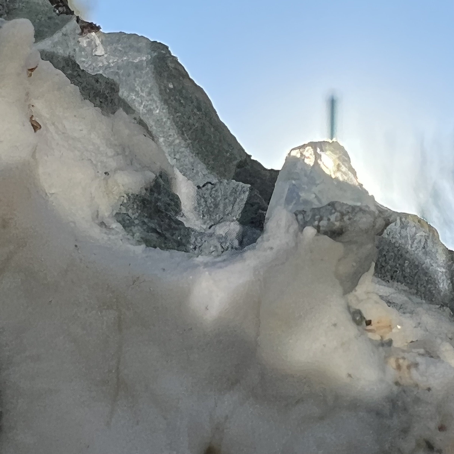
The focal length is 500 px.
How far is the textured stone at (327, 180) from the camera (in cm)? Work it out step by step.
Endpoints: (267, 212), (375, 202)
True size ~ 3.8 cm
Size in the image = sqrt((375 - 267)**2 + (212 - 202)**2) = 108 px
Distance from the camera = focal length * true size / size in the image = 500 * 3.8 / 108 = 17.6 cm
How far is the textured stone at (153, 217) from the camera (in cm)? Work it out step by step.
Endpoints: (145, 188), (189, 251)
True size ~ 2.7 cm
Size in the image = sqrt((189 - 145)**2 + (251 - 188)**2) = 77 px
Distance from the camera = focal length * true size / size in the image = 500 * 2.7 / 77 = 17.5 cm
